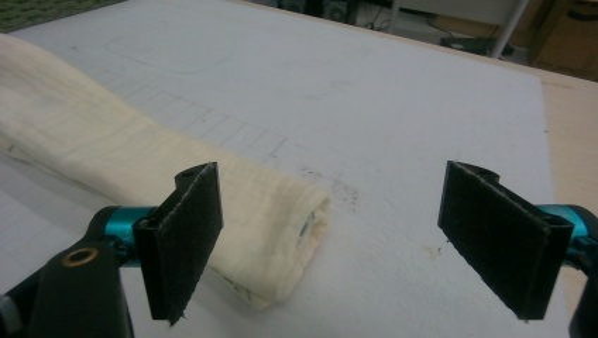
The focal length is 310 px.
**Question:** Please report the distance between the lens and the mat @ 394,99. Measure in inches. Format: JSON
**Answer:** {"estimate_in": 12.0}

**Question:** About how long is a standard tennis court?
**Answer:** A standard tennis court is about 23.8 metres long.

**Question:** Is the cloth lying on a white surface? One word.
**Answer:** Yes

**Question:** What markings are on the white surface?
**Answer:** Faint dark lines and smudges

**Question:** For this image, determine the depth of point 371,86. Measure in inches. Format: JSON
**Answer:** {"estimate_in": 12.6}

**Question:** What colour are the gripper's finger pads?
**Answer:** Black

